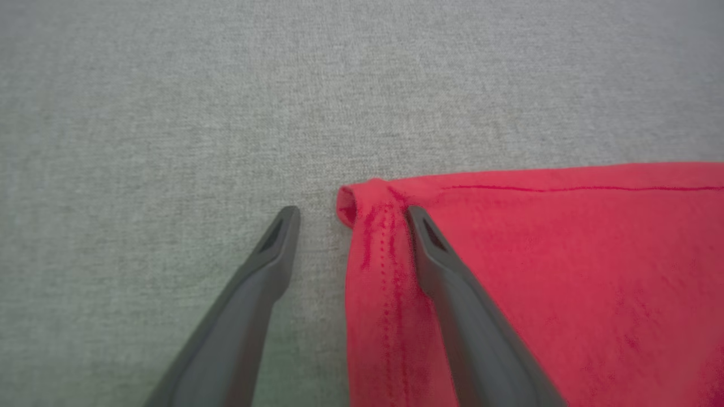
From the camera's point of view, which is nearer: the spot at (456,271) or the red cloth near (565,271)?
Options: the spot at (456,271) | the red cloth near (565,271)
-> the spot at (456,271)
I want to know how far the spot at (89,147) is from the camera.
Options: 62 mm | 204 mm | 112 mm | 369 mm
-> 112 mm
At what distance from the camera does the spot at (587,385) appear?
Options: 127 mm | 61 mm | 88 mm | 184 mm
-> 88 mm
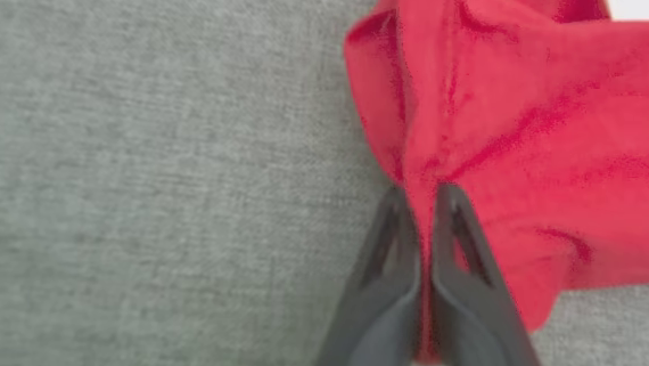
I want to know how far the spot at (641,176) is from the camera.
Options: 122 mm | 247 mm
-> 122 mm
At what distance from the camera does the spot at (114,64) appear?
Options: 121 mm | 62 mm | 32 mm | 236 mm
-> 121 mm
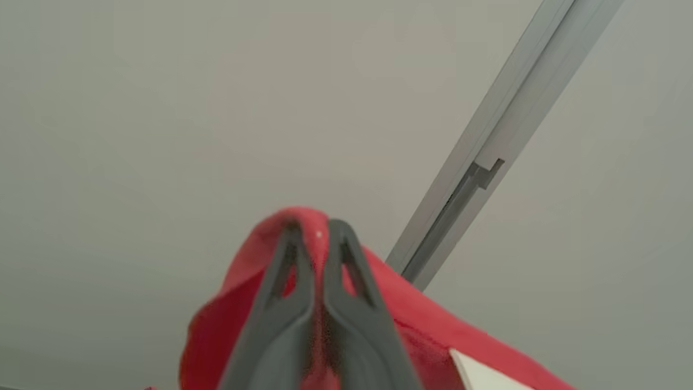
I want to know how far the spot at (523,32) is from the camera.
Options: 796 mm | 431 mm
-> 431 mm
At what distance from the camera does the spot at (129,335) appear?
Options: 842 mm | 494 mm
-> 494 mm
